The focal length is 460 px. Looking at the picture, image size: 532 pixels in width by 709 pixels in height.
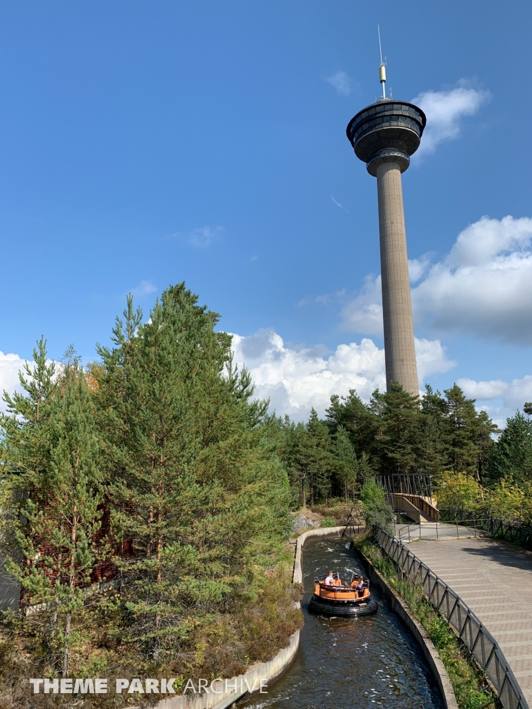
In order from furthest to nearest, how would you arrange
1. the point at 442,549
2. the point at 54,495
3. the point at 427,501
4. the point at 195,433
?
the point at 427,501 → the point at 442,549 → the point at 195,433 → the point at 54,495

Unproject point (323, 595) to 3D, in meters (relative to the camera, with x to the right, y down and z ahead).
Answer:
(2.87, 11.96, 22.70)

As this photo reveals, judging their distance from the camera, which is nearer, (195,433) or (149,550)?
(149,550)

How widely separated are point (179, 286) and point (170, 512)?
16.2 metres

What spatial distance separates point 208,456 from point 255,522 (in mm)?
3531

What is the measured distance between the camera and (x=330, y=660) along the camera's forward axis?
17.0 meters

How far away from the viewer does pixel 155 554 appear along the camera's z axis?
14.0 metres

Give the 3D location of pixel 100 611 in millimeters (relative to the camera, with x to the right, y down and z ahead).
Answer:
(-5280, 8190, 14539)

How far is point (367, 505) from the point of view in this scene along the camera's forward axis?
36.1 meters

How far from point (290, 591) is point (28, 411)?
48.6ft

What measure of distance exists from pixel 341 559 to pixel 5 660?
1058 inches

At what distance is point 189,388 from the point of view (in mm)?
14836

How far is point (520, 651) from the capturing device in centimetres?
1366

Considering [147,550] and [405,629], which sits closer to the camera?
[147,550]

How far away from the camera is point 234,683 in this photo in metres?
13.5

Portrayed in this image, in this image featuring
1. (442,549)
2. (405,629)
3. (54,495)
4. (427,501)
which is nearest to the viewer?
(54,495)

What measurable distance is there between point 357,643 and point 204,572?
8.66 meters

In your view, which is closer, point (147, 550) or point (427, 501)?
point (147, 550)

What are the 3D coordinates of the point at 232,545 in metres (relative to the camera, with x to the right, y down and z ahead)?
(-1.25, 7.11, 16.95)

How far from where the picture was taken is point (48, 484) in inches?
473

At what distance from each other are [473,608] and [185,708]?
11.3 meters

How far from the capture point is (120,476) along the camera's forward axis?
575 inches

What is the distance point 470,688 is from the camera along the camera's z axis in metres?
12.3
